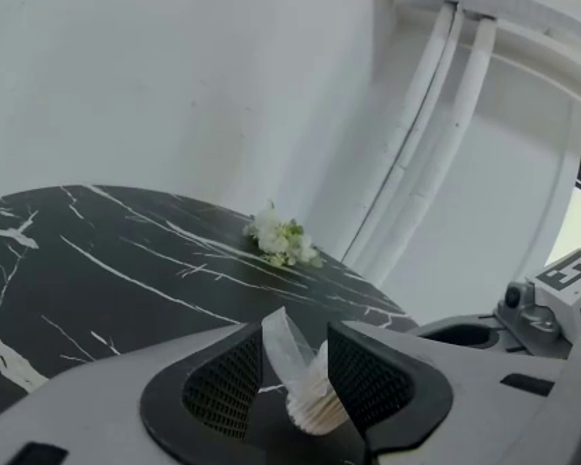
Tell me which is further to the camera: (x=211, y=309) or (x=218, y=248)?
(x=218, y=248)

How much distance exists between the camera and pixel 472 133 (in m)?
0.662

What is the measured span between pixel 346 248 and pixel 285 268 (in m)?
0.469

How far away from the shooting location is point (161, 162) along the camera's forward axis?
419 millimetres

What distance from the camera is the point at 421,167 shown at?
2.142 ft

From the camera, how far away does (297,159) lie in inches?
30.74

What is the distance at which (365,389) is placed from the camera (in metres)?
0.077

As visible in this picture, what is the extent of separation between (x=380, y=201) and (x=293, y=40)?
2.040ft

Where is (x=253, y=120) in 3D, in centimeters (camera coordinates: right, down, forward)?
(-10.8, -32.7, 54.8)

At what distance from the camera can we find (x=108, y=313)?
14.3cm

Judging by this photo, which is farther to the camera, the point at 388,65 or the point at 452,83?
the point at 388,65

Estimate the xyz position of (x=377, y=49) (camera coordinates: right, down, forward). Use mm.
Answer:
(441, -922, 775)

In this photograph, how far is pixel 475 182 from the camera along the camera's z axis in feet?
2.211

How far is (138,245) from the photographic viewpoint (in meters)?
0.247

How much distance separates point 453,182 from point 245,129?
33.04 inches

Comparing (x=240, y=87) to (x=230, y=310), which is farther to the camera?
(x=240, y=87)

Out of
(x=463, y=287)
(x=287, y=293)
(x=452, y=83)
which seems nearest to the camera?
(x=287, y=293)

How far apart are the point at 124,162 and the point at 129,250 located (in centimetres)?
25.5

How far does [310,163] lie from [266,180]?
0.846 feet

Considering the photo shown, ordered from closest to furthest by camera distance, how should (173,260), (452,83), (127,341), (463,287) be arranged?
1. (127,341)
2. (173,260)
3. (452,83)
4. (463,287)

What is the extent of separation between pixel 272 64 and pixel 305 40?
0.535 feet

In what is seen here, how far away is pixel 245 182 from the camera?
0.648 m

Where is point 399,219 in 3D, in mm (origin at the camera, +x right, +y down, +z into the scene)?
(392, -44, 690)
